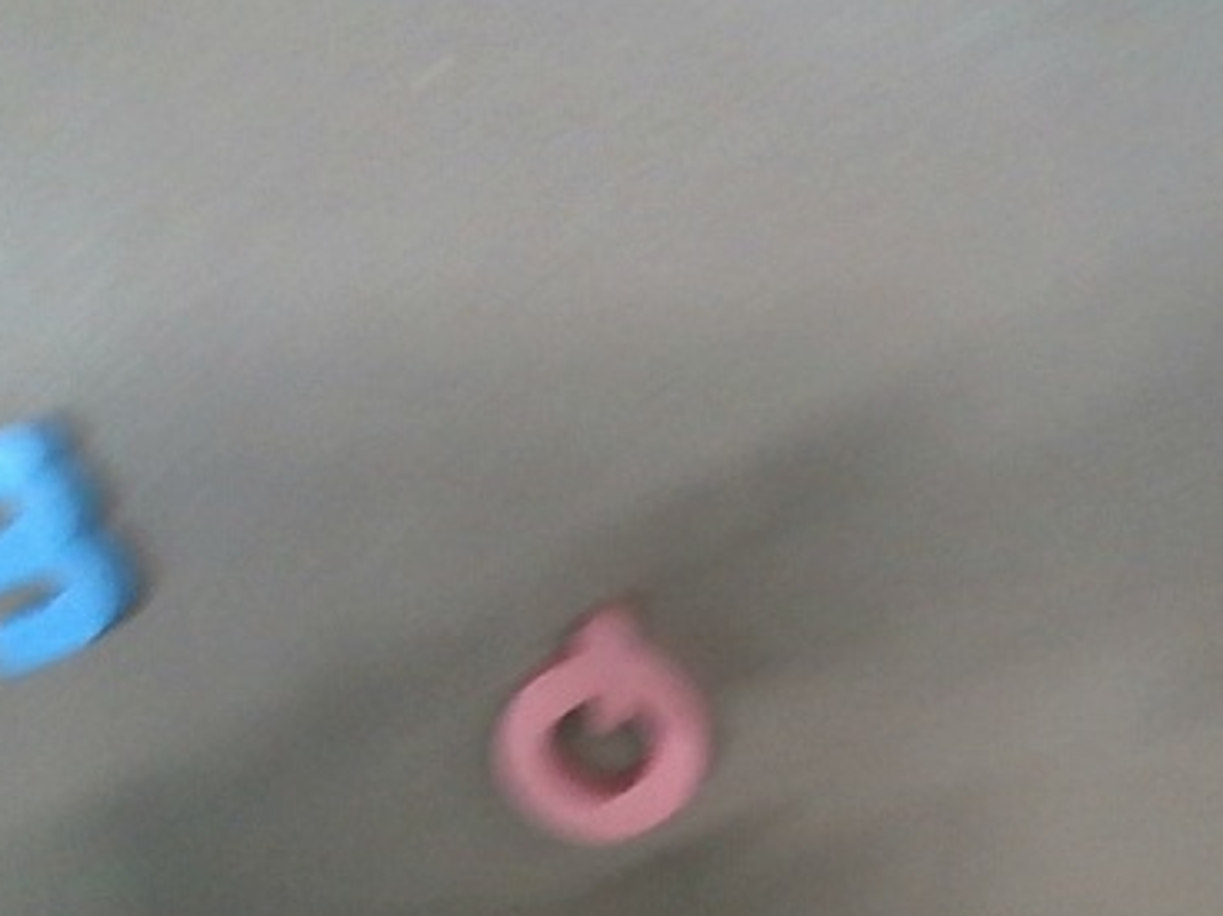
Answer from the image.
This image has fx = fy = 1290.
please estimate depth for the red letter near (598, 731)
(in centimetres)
about 21.6 centimetres
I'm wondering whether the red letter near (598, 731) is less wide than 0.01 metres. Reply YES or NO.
NO
